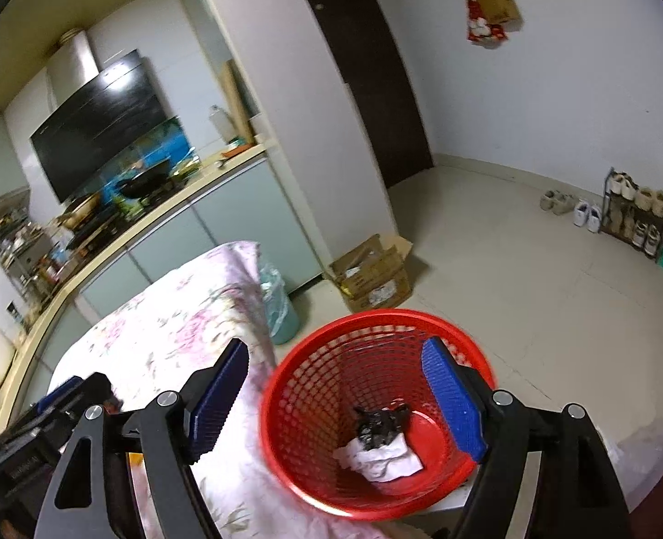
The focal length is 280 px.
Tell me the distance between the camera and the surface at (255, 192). Looks like 116 cm.
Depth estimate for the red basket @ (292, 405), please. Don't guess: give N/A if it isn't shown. Roughly 26 cm.
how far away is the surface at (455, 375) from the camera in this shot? 8 cm from the camera.
